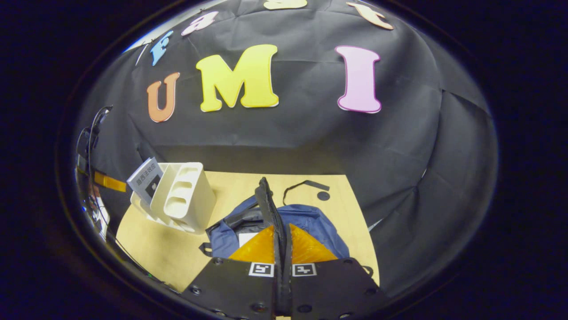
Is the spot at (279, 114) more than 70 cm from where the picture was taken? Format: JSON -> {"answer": false}
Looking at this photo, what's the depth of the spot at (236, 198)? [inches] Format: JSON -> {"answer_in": 23.8}
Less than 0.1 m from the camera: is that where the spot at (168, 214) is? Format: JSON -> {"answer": false}
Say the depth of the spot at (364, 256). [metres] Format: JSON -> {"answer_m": 0.355}
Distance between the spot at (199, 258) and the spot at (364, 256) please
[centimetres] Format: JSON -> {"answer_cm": 56.0}
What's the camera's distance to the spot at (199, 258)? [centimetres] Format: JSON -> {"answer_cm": 35.5}
